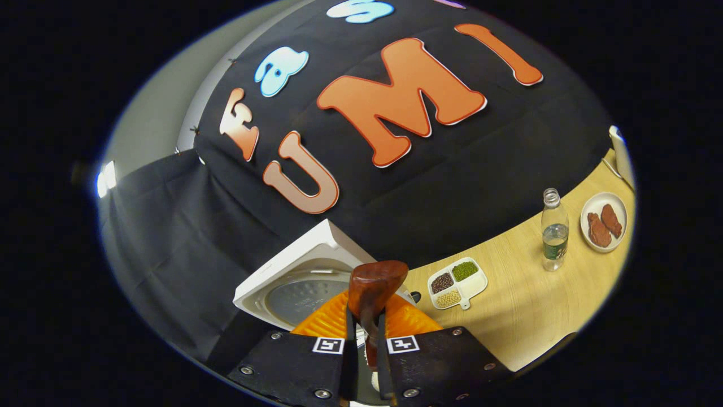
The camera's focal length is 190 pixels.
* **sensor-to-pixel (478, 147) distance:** 0.367 m
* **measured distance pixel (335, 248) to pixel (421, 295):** 0.451 m
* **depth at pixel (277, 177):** 0.600 m
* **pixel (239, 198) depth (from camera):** 0.657 m
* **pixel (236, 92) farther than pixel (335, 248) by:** 0.290 m
